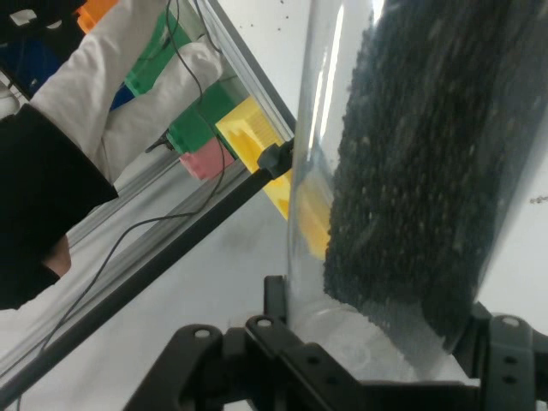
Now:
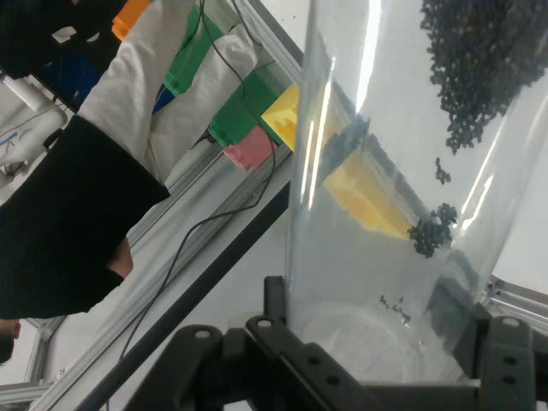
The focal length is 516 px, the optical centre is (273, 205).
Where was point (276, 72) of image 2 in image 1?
[238, 85]
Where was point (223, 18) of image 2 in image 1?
[192, 25]
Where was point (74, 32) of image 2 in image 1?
[34, 16]
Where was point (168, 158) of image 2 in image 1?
[120, 158]
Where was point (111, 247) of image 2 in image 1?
[49, 243]
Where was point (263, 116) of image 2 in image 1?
[217, 125]
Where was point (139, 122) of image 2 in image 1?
[94, 118]
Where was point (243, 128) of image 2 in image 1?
[202, 136]
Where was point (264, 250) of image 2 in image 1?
[208, 261]
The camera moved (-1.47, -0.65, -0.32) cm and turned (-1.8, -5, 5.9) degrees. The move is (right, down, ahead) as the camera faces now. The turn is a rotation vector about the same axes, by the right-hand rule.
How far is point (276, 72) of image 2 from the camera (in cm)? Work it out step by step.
In image 1: (238, 85)
Lens distortion: small
Corrected for the turn = (238, 85) rotated by (1.8, 5, -5.9) degrees = (270, 70)
Parallax in x = 270 - 276 = -6 px, too small to triangulate
Depth ≈ 218.4 cm
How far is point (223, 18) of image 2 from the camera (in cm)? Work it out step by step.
In image 1: (192, 25)
Lens distortion: small
Corrected for the turn = (192, 25) rotated by (1.8, 5, -5.9) degrees = (218, 16)
Parallax in x = 218 - 223 = -5 px, too small to triangulate
Depth ≈ 214.2 cm
